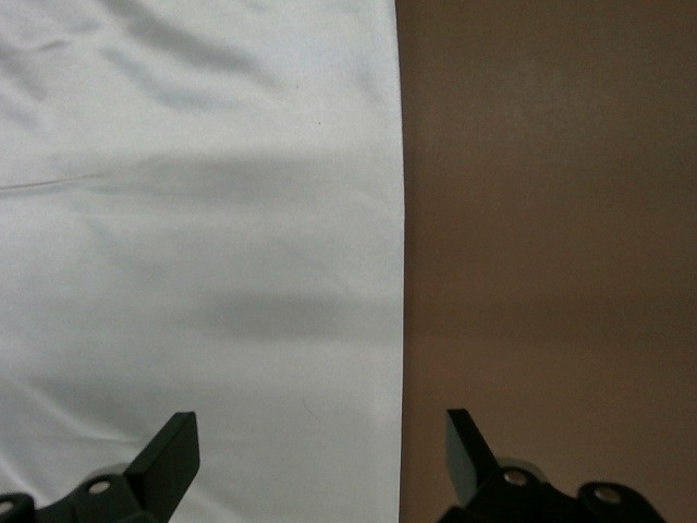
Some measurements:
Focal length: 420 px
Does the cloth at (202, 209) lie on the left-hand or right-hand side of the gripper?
left
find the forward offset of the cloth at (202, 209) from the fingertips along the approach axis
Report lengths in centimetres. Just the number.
12.0
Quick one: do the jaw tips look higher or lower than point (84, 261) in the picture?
lower
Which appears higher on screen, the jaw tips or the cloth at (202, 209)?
the cloth at (202, 209)
